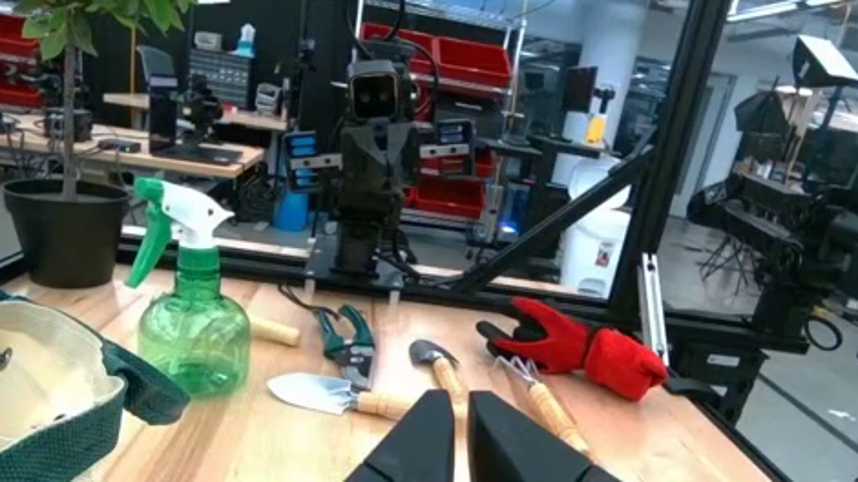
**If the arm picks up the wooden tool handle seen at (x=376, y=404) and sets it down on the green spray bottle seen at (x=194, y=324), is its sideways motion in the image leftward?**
yes

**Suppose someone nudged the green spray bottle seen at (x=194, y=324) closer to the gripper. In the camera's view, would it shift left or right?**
right

